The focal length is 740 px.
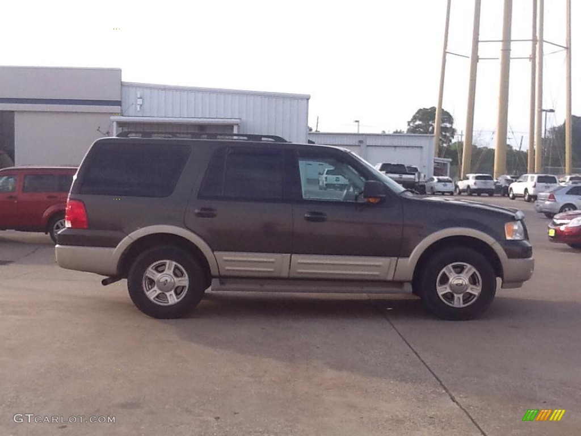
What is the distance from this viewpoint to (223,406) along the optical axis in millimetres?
5469

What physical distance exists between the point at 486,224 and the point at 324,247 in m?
1.85

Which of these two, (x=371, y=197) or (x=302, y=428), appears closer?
(x=302, y=428)

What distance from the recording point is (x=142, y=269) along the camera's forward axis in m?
8.16

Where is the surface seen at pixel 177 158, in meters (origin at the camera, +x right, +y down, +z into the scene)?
(-1.27, -0.67, 8.38)

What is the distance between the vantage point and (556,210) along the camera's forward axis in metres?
26.8

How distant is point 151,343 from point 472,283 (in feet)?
11.9

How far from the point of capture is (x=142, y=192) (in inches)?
326

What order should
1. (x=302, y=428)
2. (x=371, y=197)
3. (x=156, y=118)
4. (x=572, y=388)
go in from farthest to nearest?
(x=156, y=118) > (x=371, y=197) > (x=572, y=388) > (x=302, y=428)

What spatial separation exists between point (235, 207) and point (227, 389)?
2768 mm

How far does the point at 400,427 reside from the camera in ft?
16.9

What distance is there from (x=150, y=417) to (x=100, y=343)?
7.05 feet

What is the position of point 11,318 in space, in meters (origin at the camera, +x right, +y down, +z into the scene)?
(-3.07, 1.11, 8.16)

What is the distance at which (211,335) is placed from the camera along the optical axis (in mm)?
7605

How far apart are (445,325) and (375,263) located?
1.04m

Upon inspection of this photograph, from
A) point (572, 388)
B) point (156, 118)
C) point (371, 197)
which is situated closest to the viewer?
point (572, 388)

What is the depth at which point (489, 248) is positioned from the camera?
27.7 feet

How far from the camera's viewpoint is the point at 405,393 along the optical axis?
585cm

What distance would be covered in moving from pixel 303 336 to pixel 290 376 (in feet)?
4.48

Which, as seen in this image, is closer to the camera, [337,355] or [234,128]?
[337,355]

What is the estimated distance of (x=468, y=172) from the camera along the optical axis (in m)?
60.2

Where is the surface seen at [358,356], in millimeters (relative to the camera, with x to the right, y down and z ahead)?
(629, 1286, 6875)

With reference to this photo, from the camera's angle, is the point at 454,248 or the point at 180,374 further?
the point at 454,248
